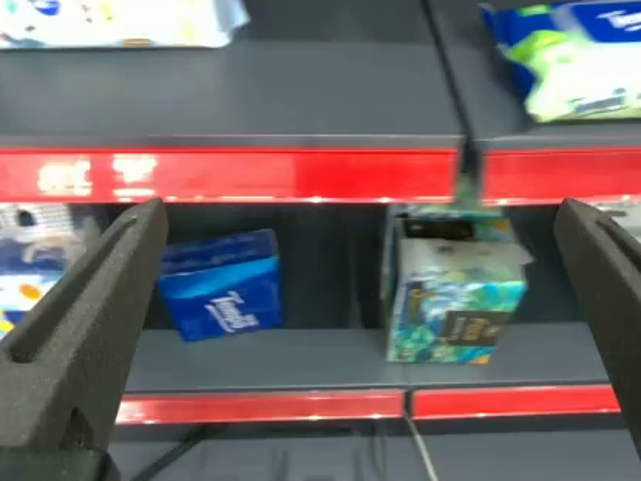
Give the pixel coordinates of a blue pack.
x=220, y=289
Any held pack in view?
no
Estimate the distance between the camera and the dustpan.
can't see any dustpan
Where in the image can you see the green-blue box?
x=454, y=289
